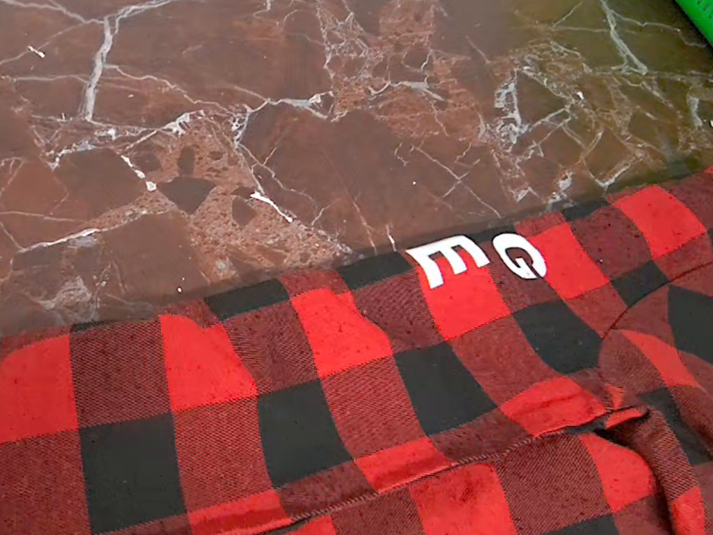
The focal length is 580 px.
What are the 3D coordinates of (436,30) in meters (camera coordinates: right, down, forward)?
(0.050, -0.158, 0.470)

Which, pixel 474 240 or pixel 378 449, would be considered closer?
pixel 378 449

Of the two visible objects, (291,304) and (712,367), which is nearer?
(291,304)

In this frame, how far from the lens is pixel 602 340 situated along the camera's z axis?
356 millimetres

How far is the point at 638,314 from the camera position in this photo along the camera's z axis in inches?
15.00

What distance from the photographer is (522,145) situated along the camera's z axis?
444 mm

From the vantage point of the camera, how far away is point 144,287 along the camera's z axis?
0.930ft

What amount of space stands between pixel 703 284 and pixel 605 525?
169mm

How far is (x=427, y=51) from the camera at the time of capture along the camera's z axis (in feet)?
1.493

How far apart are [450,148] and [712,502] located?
0.218 m

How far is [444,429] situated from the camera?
295 millimetres

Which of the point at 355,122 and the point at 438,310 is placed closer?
the point at 438,310

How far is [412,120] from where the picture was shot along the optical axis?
0.416 m

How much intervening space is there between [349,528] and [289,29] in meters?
0.301

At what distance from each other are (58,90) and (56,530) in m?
0.235

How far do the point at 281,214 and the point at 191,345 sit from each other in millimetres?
117

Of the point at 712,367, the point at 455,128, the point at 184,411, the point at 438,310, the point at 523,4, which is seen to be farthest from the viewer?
the point at 523,4

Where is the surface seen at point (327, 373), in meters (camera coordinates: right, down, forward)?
(-0.015, 0.047, 0.283)

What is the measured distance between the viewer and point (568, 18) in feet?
1.749

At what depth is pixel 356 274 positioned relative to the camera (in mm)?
319

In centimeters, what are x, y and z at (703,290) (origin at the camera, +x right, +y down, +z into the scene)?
(18.1, 1.4, 40.5)

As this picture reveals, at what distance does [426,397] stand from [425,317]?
43mm

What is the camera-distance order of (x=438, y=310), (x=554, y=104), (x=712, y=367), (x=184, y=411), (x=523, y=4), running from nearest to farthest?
(x=184, y=411) < (x=438, y=310) < (x=712, y=367) < (x=554, y=104) < (x=523, y=4)
